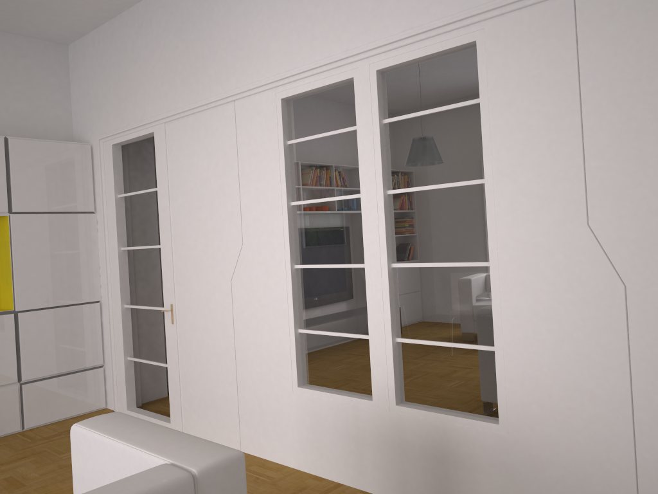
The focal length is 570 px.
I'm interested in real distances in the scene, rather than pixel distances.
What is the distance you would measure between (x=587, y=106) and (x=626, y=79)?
6.9 inches

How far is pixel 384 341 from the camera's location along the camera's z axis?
316cm

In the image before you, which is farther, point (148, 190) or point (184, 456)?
point (148, 190)

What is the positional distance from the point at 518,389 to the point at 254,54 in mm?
2617

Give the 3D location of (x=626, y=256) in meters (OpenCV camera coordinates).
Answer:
(1.21, 0.09, 2.32)

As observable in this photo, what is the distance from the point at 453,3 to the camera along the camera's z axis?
2.80 meters

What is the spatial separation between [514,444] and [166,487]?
5.83 feet

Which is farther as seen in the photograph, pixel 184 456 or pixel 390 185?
pixel 390 185

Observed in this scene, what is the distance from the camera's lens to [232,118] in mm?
3957

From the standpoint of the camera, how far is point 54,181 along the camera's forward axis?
5.06 metres

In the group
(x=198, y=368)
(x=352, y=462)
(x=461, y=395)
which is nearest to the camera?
(x=461, y=395)

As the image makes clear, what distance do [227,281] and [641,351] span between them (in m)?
2.66

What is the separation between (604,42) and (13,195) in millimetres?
4540

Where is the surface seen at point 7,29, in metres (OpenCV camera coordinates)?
(-2.88, -1.84, 5.10)

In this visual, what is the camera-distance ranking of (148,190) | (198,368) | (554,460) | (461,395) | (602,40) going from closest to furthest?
(602,40) < (554,460) < (461,395) < (198,368) < (148,190)

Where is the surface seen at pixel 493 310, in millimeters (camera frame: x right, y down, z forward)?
(787, 359, 2720)

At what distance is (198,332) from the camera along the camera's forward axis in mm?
4315

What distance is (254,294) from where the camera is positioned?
3876mm

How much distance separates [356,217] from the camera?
10.9 feet

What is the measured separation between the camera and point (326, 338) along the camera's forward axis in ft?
11.5

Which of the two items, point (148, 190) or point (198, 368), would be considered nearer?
point (198, 368)

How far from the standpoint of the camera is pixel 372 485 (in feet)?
10.7

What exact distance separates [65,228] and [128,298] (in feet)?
2.75
